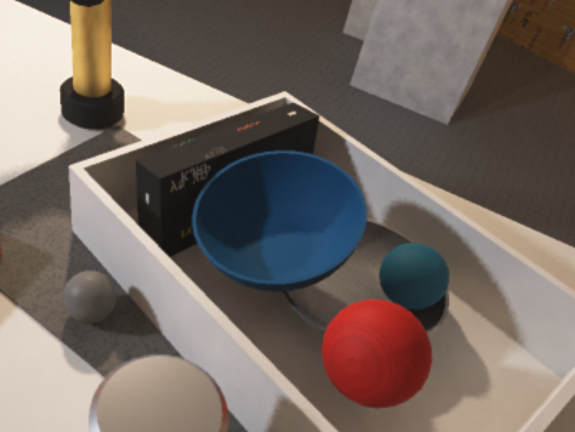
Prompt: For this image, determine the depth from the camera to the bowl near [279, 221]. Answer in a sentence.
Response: The depth is 0.518 m.

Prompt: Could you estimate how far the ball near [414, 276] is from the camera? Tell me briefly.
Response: Roughly 0.485 m from the viewpoint.

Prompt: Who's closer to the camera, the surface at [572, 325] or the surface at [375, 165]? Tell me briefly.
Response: The surface at [572, 325], I think.

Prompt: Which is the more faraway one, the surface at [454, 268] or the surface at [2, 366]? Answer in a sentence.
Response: That's the surface at [454, 268].

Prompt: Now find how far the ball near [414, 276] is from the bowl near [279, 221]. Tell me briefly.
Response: 0.122 m

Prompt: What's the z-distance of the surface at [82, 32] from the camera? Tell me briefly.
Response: Maybe 0.584 m.

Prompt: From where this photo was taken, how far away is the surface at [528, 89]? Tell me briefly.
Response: Maybe 2.591 m.

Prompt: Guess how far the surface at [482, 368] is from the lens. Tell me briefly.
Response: 0.509 m.

